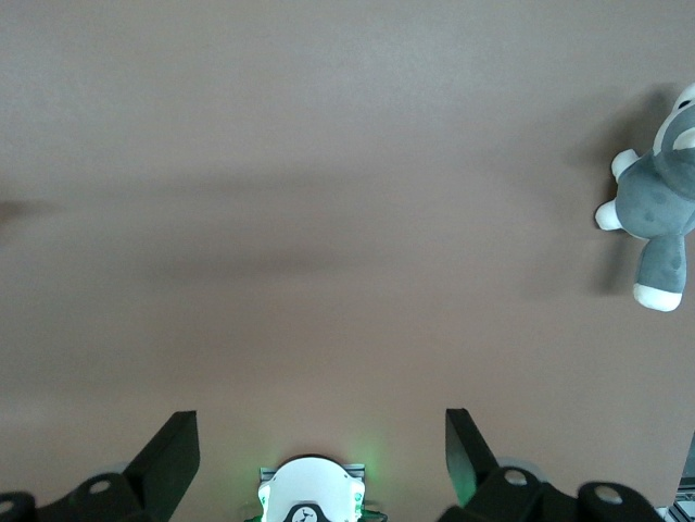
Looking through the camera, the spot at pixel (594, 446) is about 0.74 m away.
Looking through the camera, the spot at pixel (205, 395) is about 0.69 m away.
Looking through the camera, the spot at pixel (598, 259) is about 0.62 m away.
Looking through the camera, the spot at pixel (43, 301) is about 0.62 m away.
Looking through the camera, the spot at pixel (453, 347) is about 0.67 m away.
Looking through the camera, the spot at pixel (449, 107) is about 0.55 m away.
